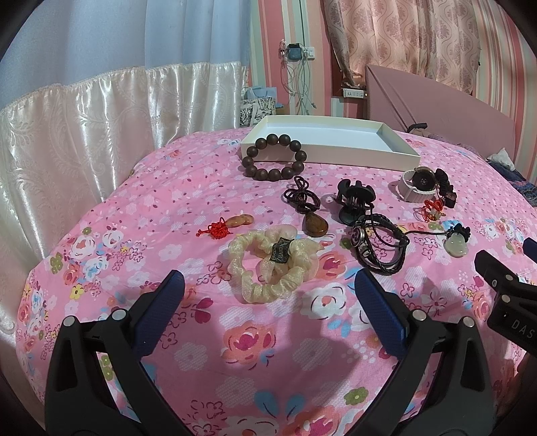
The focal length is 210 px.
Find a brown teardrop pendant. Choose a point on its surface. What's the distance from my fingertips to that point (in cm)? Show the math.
Where the fingertips would meet: at (267, 268), depth: about 13.1 cm
Brown teardrop pendant: at (314, 224), depth: about 21.6 cm
Forward = object depth - fingertip depth = 21.6 - 13.1 = 8.5 cm
Right of the fingertips: about 4.9 cm
Down from the fingertips: about -2.3 cm
Total distance = sqrt(forward^2 + right^2 + down^2) = sqrt(8.5^2 + 4.9^2 + (-2.3)^2) = 10.1 cm
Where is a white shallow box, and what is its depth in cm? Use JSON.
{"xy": [331, 140], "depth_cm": 44.1}
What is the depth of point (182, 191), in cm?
28.4
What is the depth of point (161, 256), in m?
0.198
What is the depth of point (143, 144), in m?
0.429
